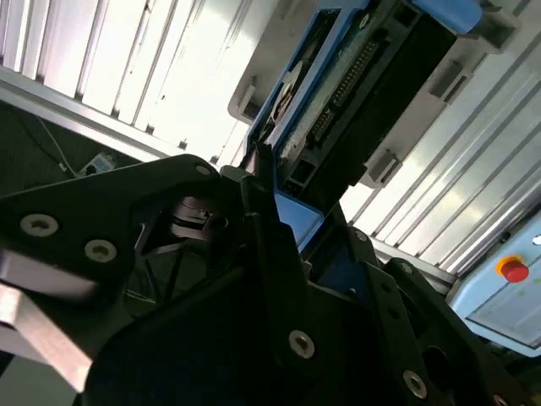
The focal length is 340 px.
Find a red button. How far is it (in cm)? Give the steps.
Position in the image: (516, 271)
Opposite edges: (506, 279), (522, 263)
Apparent size = √((522 - 506)² + (279 - 263)²) = 23 px
Physical size ≈ 2.8 cm
Distance = focal length × physical size / apparent size = 340 × 2.8 / 23 = 41.4 cm
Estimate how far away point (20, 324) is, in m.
0.062
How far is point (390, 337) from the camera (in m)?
0.077
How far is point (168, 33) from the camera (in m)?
0.331
